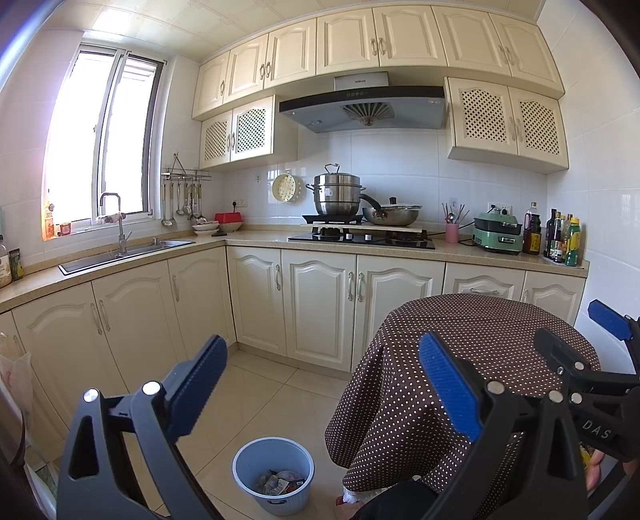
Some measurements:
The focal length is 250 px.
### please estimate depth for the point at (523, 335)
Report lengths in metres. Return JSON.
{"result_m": 0.425}

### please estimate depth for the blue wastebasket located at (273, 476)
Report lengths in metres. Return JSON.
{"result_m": 0.637}

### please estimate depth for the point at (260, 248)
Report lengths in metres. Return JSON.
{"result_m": 1.342}

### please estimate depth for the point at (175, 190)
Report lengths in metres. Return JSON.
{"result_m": 1.569}

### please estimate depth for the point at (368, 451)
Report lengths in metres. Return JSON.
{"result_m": 0.377}

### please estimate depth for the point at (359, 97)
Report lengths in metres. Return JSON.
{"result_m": 1.017}

